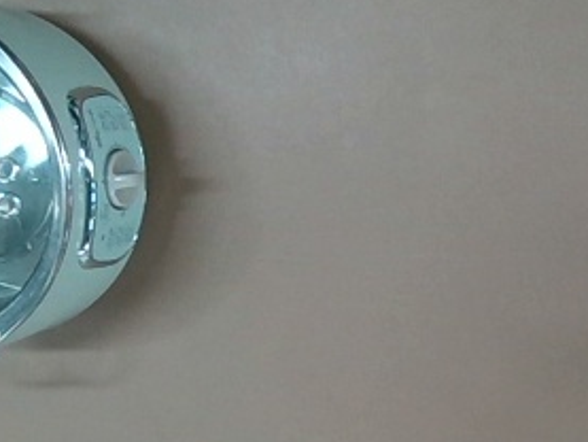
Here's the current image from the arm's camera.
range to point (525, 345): 62.3 cm.
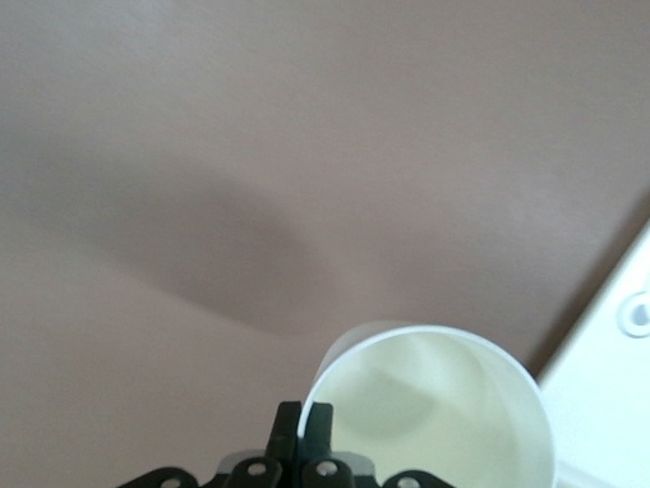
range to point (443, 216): 29.2 cm.
